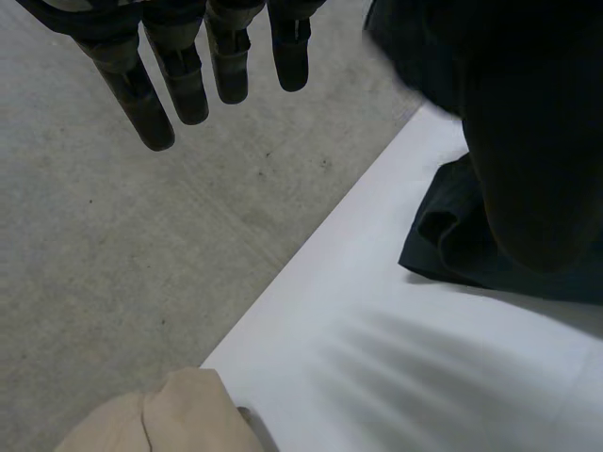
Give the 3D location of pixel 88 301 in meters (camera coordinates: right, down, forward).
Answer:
(-0.341, 0.116, 0.584)

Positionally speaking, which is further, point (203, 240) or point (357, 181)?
point (357, 181)

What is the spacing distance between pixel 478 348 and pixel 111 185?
1.894 ft

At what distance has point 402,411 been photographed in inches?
9.86

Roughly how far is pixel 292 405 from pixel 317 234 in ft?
1.26

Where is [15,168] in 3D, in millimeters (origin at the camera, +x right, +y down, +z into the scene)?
(-432, -92, 552)

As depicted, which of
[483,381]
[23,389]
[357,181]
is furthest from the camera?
[357,181]

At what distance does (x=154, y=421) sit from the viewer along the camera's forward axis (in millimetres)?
258

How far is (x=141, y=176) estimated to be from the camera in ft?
2.03

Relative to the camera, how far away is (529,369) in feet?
0.68

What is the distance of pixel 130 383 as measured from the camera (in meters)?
0.60

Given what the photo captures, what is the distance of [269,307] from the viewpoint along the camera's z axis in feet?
1.95

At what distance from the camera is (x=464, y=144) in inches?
19.41

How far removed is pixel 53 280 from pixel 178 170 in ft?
0.85

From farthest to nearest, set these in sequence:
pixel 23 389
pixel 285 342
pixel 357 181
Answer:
pixel 357 181 > pixel 23 389 > pixel 285 342

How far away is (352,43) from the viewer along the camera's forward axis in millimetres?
775

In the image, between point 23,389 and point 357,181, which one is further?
point 357,181

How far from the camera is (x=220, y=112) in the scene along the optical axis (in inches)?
26.35

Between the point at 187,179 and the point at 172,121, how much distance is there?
102 millimetres

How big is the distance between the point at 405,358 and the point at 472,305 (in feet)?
0.21

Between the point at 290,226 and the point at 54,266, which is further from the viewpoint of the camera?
the point at 290,226

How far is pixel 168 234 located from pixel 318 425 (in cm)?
43.8

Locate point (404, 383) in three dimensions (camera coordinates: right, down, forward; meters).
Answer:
(0.074, 0.112, 0.267)
